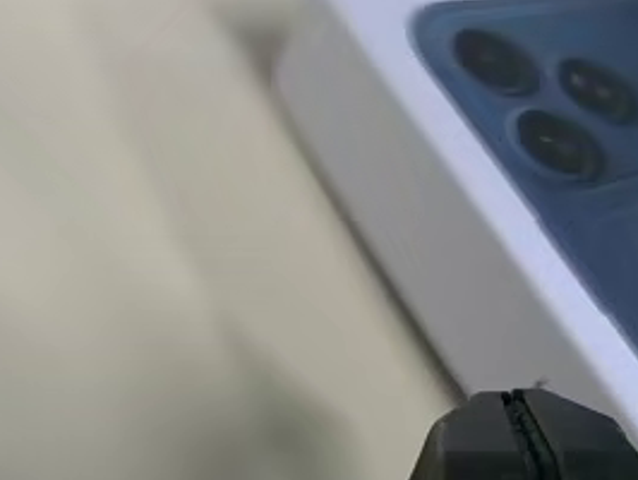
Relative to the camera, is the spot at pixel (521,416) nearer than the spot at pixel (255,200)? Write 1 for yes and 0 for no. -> 1
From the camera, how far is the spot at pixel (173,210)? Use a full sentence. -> The estimated depth of the spot at pixel (173,210) from the camera is 148 mm.
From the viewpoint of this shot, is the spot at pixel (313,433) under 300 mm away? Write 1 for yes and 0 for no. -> 1
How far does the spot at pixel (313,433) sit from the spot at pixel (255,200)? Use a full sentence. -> A string stretched from the spot at pixel (255,200) to the spot at pixel (313,433) would measure 43 mm.
